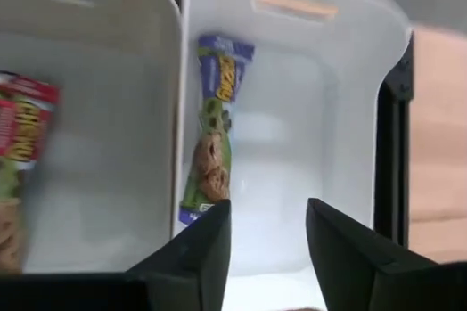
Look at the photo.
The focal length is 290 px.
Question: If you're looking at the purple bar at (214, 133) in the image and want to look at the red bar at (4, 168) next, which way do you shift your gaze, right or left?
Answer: left

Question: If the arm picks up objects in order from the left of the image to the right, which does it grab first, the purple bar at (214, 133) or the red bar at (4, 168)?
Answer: the red bar

